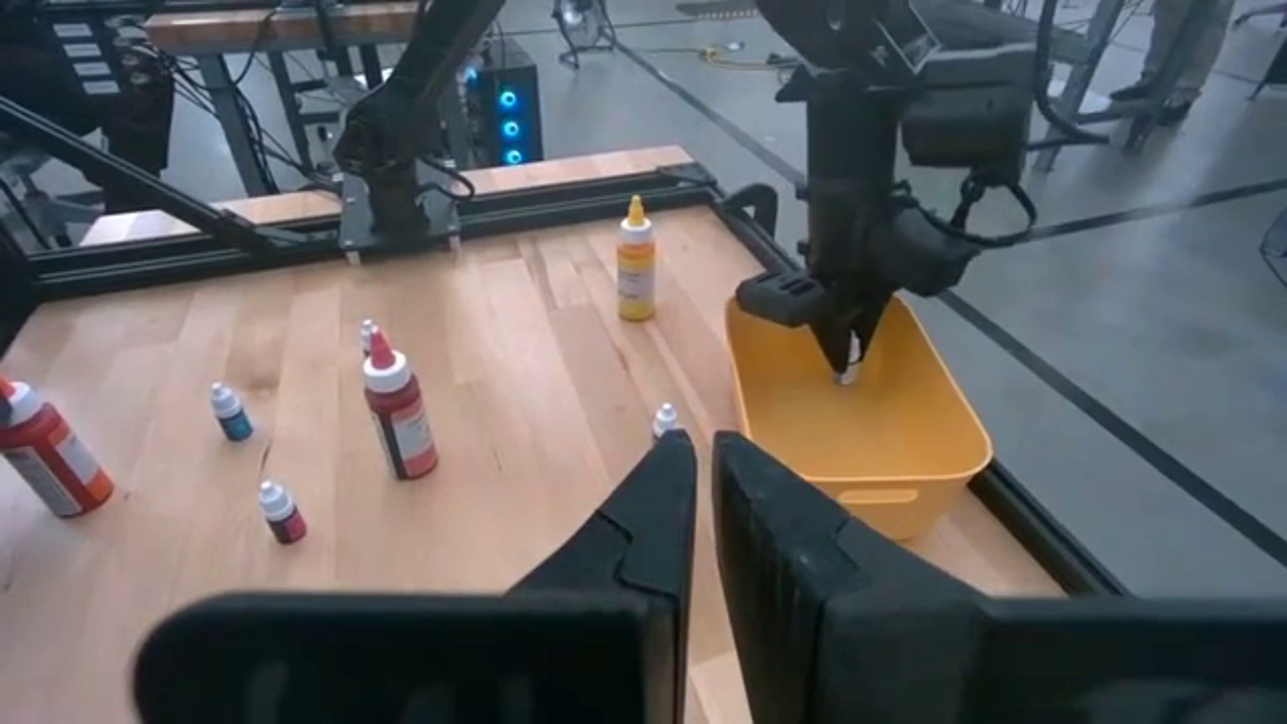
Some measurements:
To move the small bottle at pixel (636, 248) onto the spot where the taller red bottle at pixel (395, 401) is, which way and how far in camera left/right, up/down and forward/back? No need to be exact.

Left: 16 centimetres / down: 13 centimetres / back: 16 centimetres

Is the gripper opening of 5 centimetres wide enough to fit around the taller red bottle at pixel (395, 401)? (yes/no)

Yes

